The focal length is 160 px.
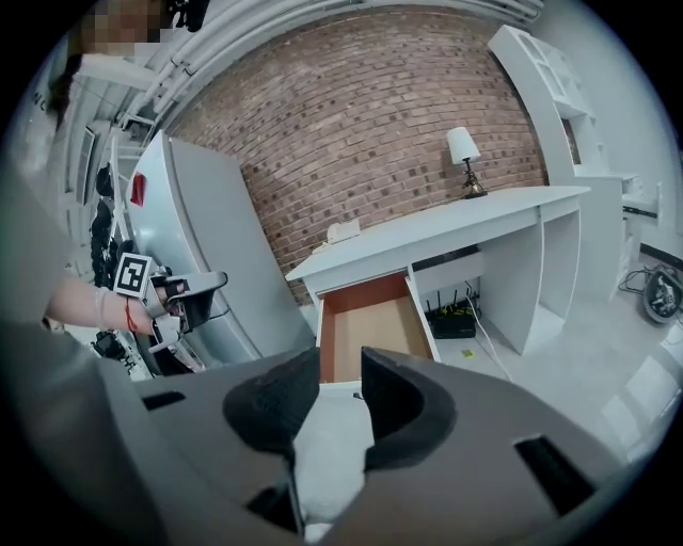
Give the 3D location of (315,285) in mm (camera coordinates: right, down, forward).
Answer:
(-81, 40, 501)

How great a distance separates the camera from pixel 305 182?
890 mm

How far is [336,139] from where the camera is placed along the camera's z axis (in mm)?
777

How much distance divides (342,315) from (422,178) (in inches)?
33.93

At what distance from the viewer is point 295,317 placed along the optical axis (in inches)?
41.03

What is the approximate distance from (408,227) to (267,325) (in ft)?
2.54

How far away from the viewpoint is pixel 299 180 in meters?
0.89

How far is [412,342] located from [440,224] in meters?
0.34

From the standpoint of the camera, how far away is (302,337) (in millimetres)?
1039

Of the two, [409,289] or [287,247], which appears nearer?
[409,289]

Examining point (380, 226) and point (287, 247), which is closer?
point (380, 226)

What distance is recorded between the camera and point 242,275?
0.70 meters

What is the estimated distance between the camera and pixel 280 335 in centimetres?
82.9

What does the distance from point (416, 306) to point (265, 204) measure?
41.29 inches

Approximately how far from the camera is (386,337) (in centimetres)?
46.2

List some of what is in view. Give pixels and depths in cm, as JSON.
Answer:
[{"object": "lamp", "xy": [462, 148], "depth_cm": 57.6}, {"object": "open drawer", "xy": [375, 321], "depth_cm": 51.5}]

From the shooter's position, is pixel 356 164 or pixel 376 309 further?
pixel 356 164

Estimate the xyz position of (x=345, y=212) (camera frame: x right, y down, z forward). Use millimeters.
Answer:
(24, -355, 924)
